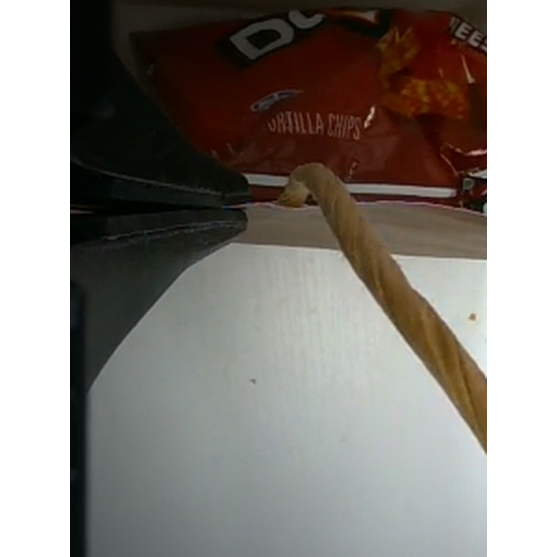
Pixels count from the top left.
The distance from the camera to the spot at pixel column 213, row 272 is thirty-nine centimetres.
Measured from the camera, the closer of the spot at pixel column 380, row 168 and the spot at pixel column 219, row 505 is the spot at pixel column 380, row 168.
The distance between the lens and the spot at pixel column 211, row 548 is forty-one centimetres.
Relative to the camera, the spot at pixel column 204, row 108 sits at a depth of twenty-five centimetres.
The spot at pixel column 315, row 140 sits twenty-three centimetres from the camera.
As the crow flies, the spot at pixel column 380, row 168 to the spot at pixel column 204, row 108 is seven centimetres.
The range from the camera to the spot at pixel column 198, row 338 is forty centimetres.
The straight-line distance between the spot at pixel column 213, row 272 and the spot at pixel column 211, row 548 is fifteen centimetres.
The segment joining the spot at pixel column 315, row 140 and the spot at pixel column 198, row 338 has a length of nineteen centimetres.
